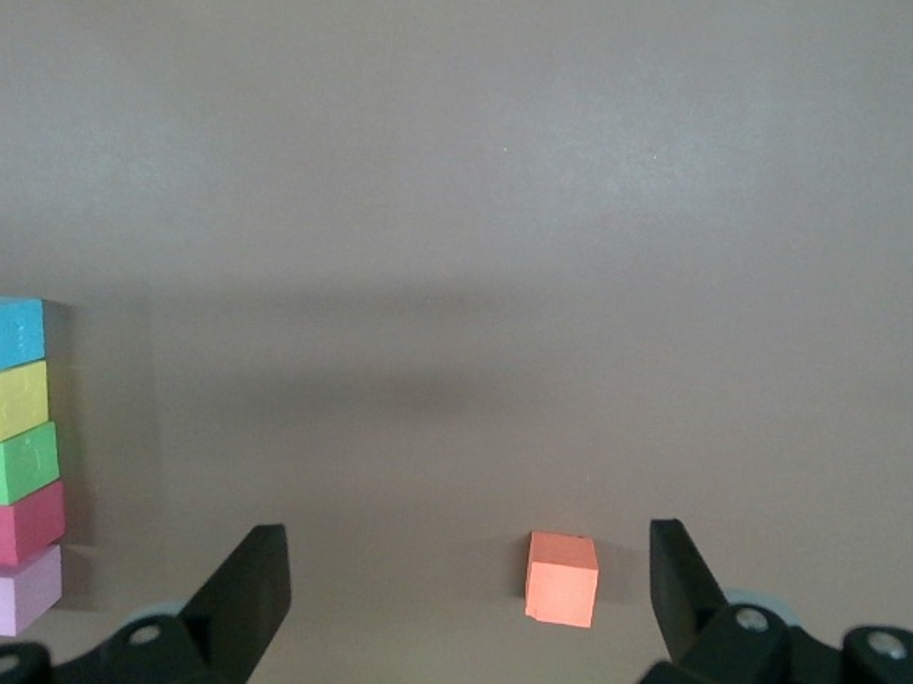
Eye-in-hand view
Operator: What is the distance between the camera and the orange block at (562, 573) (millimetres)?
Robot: It's roughly 564 millimetres from the lens.
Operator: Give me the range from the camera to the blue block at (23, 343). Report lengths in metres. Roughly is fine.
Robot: 0.57 metres.
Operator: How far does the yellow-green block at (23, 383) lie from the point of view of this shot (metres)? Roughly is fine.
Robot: Depth: 0.57 metres.
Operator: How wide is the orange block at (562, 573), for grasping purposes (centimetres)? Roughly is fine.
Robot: 6 centimetres
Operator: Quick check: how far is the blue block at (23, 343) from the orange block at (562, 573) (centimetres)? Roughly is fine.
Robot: They're about 55 centimetres apart.
